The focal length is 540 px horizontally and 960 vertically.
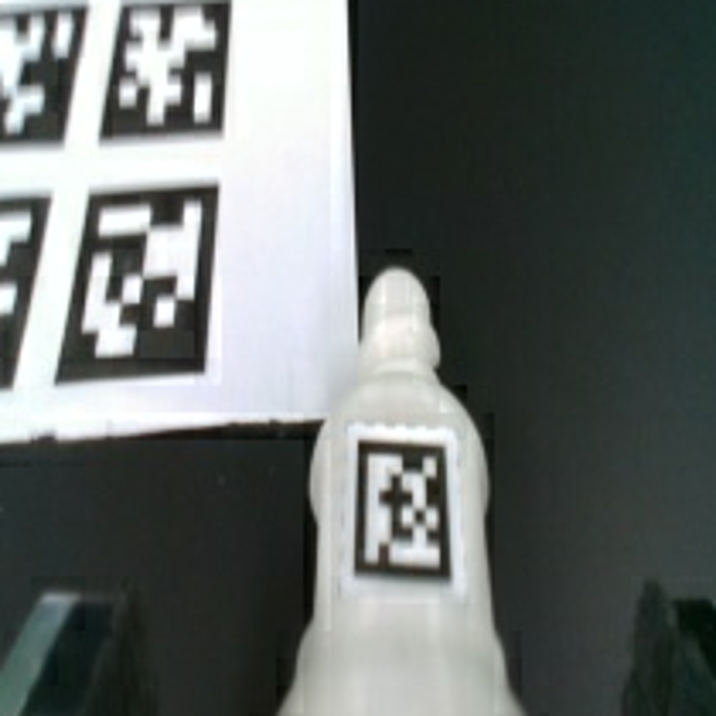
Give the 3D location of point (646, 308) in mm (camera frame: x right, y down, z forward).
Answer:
(85, -8, 158)

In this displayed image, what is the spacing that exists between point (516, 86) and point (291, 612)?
0.124 m

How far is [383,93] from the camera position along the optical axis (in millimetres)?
184

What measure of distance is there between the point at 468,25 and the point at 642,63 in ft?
0.198

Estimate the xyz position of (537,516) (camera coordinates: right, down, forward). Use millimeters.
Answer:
(47, 23, 140)

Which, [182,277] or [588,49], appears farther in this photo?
[588,49]

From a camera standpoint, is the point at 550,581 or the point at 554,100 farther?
the point at 554,100

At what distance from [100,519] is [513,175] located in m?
0.135

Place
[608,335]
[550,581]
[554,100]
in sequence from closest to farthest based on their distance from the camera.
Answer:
[550,581], [608,335], [554,100]

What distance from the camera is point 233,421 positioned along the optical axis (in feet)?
0.492

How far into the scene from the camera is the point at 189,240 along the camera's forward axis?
166 millimetres

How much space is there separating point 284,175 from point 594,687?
0.393 feet

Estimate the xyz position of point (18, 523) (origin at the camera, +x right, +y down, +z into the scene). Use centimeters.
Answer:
(-9.0, 2.5, 14.4)

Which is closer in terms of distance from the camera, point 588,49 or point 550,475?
point 550,475

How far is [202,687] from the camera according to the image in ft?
0.432

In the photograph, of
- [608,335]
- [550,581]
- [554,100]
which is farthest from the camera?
[554,100]

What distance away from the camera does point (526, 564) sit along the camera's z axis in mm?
137

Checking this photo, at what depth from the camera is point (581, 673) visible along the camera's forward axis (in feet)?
0.423

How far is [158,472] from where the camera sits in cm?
14.7

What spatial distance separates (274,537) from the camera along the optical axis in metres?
0.142

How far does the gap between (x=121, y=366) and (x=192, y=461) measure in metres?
0.027

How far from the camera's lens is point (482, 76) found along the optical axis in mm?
186

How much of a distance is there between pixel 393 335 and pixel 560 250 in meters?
0.068
